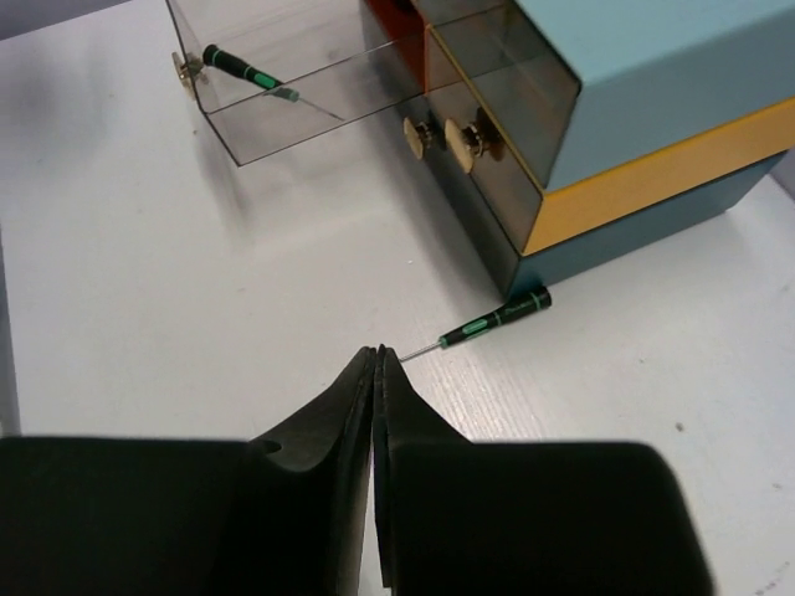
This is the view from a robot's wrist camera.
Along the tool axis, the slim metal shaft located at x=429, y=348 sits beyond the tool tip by 14.6 cm.
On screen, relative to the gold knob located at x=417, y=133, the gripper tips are lower.
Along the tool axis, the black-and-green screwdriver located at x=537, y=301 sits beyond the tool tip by 17.4 cm.
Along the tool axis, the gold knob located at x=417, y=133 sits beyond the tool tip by 30.4 cm.
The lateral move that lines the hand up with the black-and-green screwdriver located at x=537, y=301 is 11.9 cm to the right.
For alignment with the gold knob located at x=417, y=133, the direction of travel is right.
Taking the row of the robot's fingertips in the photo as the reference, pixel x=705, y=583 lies below it.
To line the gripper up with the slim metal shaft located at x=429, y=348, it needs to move 3.1 cm to the right.
